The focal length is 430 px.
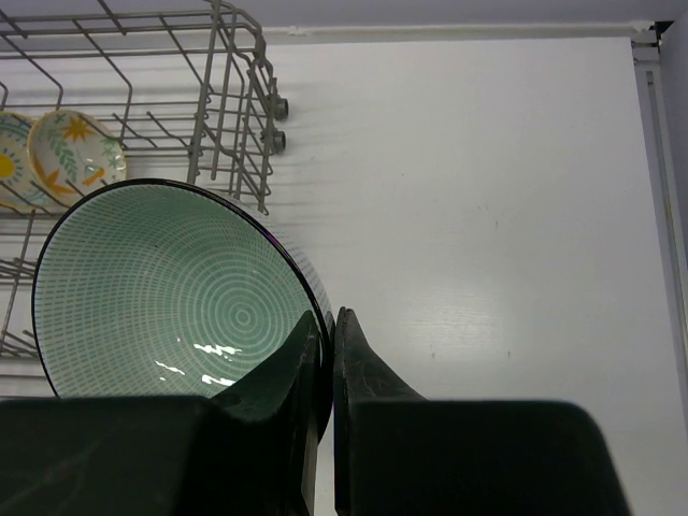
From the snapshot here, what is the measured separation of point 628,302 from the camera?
20.34 inches

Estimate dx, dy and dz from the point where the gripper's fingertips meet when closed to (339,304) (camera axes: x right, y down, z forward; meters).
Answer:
(-0.004, 0.036, 0.393)

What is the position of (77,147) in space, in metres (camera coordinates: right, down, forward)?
(-0.350, -0.148, 0.548)

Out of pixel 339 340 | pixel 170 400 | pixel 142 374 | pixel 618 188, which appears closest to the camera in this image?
pixel 170 400

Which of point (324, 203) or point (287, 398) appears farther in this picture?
point (324, 203)

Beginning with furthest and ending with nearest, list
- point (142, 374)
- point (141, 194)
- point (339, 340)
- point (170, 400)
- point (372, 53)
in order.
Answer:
1. point (372, 53)
2. point (142, 374)
3. point (141, 194)
4. point (339, 340)
5. point (170, 400)

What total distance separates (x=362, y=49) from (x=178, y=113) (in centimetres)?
28.7

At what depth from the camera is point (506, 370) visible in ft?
1.667

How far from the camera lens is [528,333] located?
0.516 meters

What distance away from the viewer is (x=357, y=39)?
2.091 ft

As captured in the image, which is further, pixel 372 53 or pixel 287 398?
pixel 372 53

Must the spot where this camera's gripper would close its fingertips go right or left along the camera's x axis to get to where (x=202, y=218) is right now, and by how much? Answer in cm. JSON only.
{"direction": "left", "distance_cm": 4.8}

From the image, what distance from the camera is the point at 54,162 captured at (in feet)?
1.734

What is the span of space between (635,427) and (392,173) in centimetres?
42.3

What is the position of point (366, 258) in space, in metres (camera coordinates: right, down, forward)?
(0.026, -0.003, 0.554)

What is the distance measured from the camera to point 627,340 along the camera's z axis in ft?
1.662

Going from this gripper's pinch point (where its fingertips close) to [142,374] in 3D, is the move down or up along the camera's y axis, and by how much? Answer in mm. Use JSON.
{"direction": "down", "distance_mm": 27}

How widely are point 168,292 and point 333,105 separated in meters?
0.499

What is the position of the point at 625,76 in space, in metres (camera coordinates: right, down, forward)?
(0.390, -0.258, 0.587)

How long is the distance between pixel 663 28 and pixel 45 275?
2.650ft

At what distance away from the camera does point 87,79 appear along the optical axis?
64.0 centimetres

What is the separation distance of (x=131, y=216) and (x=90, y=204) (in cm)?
1.4

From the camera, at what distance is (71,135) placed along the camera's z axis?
0.535m

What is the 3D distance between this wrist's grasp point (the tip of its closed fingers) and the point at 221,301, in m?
0.054

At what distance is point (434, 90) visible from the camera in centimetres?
60.4

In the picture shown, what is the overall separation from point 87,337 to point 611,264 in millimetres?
567

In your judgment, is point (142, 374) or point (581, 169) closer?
point (142, 374)
